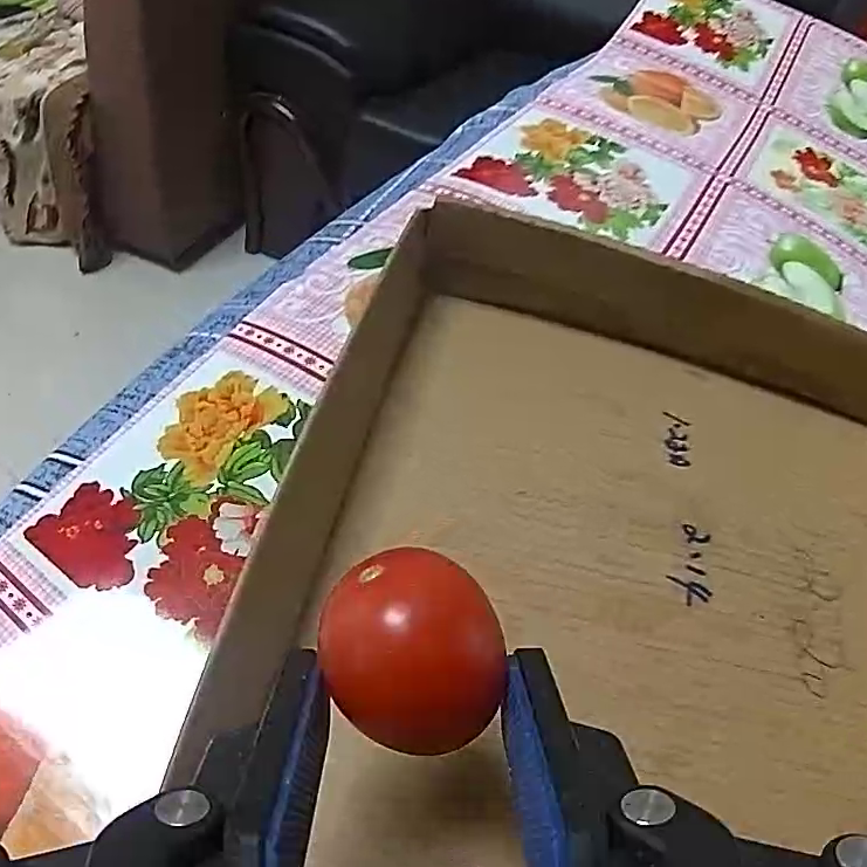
What distance is there between the cardboard tray at 516,406 and the red tomato at 412,648 in millimetres? -> 141
which is nearer, the red tomato at 412,648 or the cardboard tray at 516,406 -> red tomato
What's the grasp width for the red tomato at 412,648 in millimetres? -> 29
